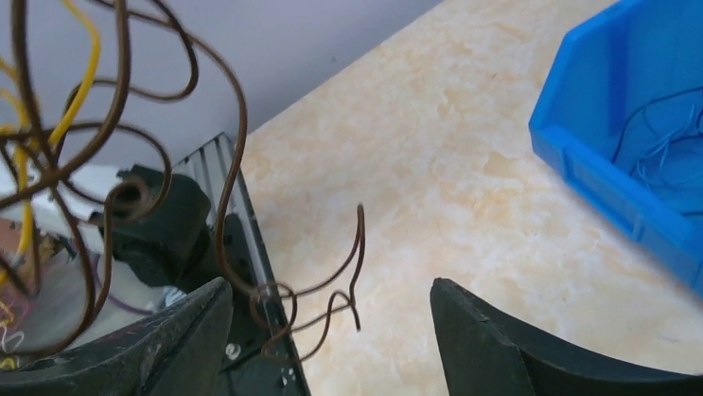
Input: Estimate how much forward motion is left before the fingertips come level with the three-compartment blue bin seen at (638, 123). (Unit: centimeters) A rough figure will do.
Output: 19 cm.
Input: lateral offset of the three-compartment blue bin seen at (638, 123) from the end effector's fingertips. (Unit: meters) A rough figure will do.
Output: 0.24 m right.
